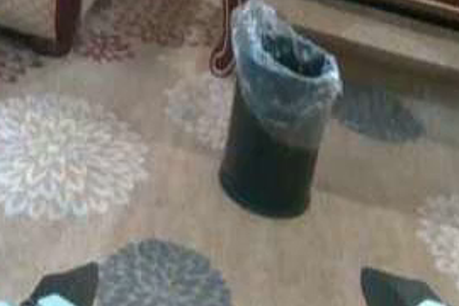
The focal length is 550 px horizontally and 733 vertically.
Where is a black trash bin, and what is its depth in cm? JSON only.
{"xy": [288, 90], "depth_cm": 118.0}
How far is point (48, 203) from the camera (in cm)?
115.6
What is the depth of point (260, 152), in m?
1.232
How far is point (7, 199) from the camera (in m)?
1.144
